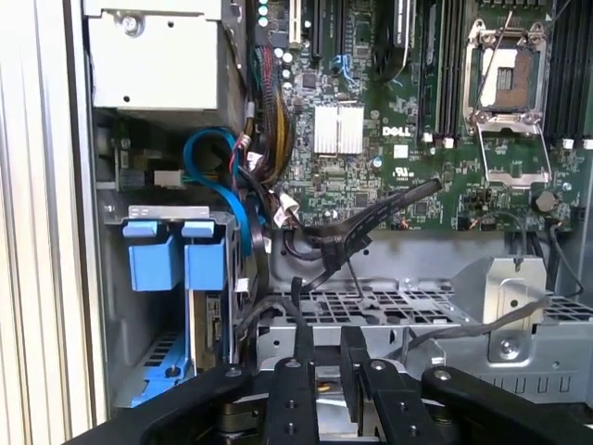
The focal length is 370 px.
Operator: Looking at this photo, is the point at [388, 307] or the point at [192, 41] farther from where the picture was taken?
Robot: point at [388, 307]
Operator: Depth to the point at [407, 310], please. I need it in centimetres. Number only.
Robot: 31.1
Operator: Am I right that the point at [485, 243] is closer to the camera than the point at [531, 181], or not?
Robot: no
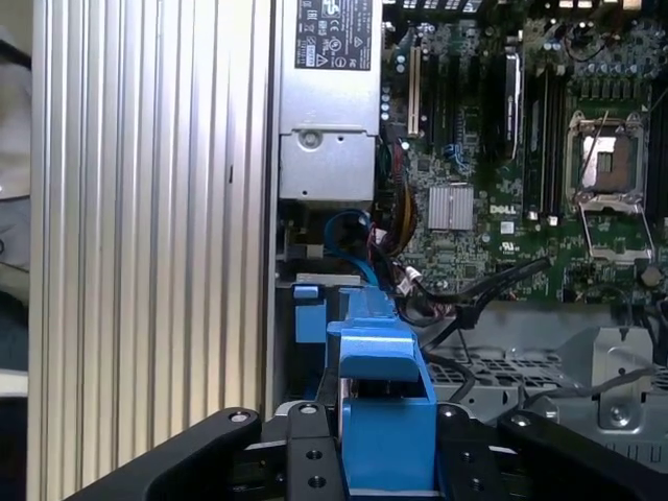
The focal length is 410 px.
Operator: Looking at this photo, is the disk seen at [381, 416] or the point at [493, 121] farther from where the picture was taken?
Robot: point at [493, 121]
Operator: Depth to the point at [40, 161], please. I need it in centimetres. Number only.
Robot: 43.9
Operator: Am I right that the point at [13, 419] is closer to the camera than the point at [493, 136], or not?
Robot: no
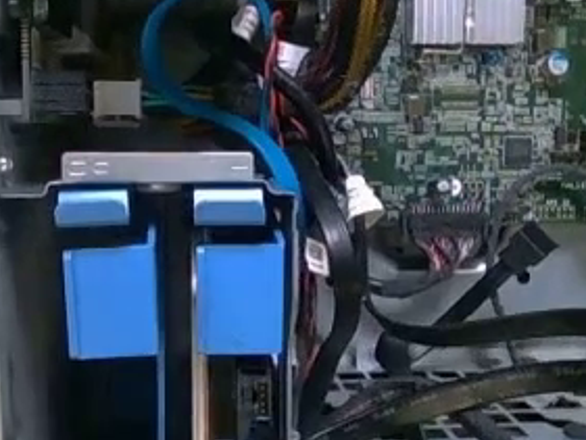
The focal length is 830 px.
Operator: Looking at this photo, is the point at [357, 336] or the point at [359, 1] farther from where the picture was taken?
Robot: point at [357, 336]
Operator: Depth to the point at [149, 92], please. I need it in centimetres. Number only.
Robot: 24.6
